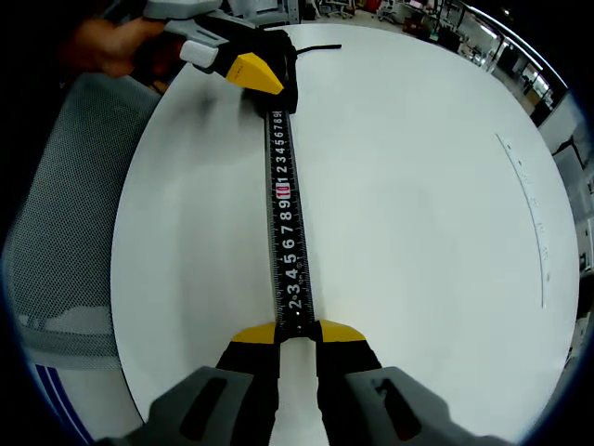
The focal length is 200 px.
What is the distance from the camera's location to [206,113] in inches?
7.50

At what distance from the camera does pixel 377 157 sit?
0.158m

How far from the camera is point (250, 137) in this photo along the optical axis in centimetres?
17.2

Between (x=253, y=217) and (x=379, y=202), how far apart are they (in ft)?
0.326

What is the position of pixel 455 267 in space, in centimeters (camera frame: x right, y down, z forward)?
(13.3, 3.2, 12.7)

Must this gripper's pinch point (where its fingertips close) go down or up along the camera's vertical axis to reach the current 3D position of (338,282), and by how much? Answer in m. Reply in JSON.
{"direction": "up", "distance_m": 0.026}

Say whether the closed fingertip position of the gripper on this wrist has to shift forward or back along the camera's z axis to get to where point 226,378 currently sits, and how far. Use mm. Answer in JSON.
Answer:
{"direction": "back", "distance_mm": 73}

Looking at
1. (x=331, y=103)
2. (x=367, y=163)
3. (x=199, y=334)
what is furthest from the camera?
(x=331, y=103)

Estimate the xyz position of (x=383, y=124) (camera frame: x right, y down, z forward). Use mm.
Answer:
(88, -111, 170)

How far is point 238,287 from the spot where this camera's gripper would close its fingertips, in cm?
5.3

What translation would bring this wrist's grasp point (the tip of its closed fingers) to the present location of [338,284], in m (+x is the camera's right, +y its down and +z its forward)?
(0.023, -0.024, 0.005)

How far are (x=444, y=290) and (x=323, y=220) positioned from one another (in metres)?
0.117

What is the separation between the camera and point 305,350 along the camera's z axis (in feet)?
0.389

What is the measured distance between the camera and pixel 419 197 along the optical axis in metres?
0.146

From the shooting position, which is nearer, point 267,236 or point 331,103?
point 267,236

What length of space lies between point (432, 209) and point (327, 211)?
0.096 m

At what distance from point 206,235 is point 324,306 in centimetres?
10.6

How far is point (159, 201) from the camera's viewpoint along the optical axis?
15.9cm

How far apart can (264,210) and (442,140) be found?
0.689 feet

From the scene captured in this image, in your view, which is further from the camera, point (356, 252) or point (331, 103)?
point (331, 103)

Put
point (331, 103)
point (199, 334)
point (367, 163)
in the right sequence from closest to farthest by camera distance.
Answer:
point (199, 334), point (367, 163), point (331, 103)

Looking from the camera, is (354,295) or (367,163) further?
(367,163)

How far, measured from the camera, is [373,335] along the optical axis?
11.9 centimetres

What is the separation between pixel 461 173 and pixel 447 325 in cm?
15.5

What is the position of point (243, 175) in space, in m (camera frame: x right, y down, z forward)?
(-0.048, -0.047, 0.159)

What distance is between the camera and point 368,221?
0.466ft

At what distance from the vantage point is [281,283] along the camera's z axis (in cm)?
11.6
